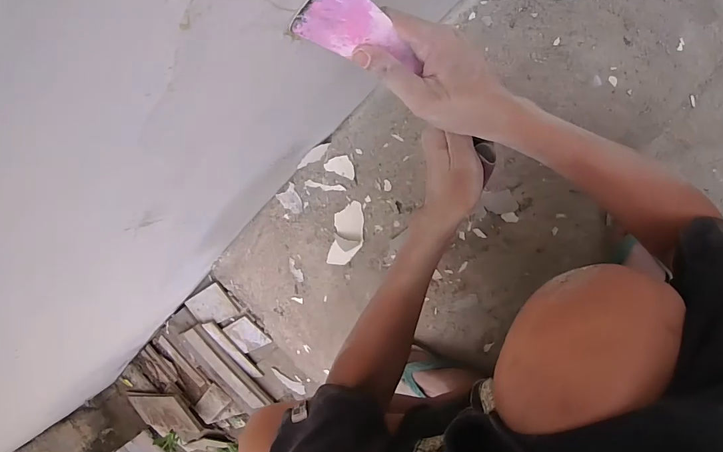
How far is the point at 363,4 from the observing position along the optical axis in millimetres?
233

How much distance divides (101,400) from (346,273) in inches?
59.04

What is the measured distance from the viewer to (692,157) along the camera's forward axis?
38.4 centimetres

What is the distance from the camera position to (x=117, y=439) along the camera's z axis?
1.422m

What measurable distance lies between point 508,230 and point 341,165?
25.9 centimetres

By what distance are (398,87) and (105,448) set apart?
198.1cm

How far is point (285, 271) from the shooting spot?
2.455 feet

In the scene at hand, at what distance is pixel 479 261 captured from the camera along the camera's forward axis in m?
0.575

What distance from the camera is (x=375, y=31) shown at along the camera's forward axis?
0.834ft

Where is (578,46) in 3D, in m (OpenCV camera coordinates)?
(0.255, -0.203, 0.397)

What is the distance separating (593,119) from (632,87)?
0.215 feet

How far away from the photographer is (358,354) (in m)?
0.380

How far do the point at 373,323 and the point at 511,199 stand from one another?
0.866 feet

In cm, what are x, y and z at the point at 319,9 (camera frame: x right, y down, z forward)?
(-2.8, -13.3, 22.8)

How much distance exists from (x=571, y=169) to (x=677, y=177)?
0.098 metres

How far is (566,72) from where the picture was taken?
41.6cm

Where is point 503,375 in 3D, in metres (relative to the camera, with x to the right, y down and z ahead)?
(0.074, 0.082, 0.201)

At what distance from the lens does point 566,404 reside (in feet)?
0.542
